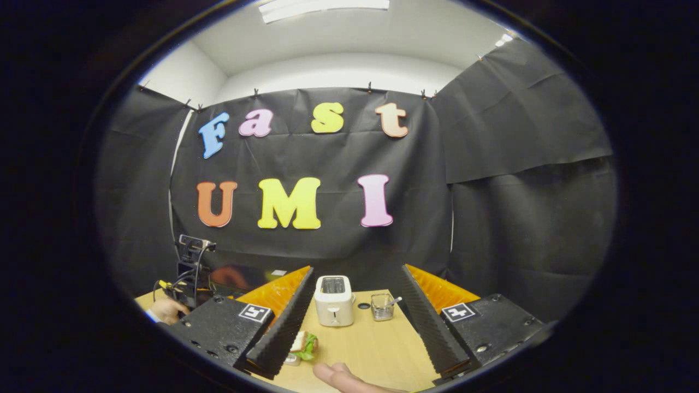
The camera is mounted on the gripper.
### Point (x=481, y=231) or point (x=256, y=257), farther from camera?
Between point (x=481, y=231) and point (x=256, y=257), the object deeper in the scene is point (x=256, y=257).

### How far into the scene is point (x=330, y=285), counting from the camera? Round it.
The distance between the camera and point (x=330, y=285) comes out to 24 inches.

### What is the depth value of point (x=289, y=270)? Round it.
The range from the camera to point (x=289, y=270) is 34 inches.

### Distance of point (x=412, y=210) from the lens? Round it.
The distance between the camera and point (x=412, y=210) comes out to 37 inches.

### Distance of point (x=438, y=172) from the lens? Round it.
The distance between the camera and point (x=438, y=172) comes out to 37 inches.

